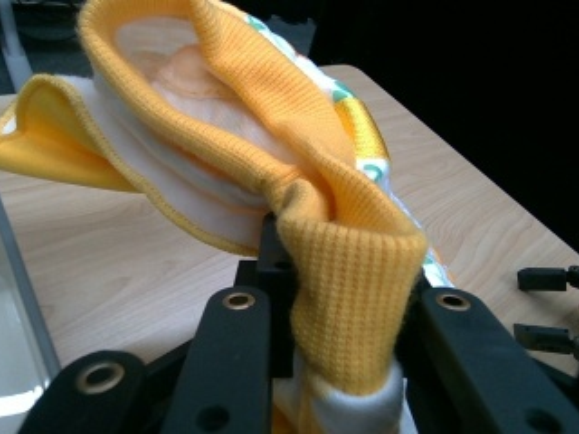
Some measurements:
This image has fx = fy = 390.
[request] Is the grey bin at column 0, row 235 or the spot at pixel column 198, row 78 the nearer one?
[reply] spot at pixel column 198, row 78
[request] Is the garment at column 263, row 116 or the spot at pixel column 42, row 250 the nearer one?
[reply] garment at column 263, row 116
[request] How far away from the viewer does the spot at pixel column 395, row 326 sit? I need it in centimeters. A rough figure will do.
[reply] 7
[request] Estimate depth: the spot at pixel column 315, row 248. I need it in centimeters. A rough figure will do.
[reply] 7
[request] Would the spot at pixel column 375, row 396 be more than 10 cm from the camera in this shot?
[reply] No
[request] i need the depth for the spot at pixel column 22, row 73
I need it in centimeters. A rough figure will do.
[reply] 132
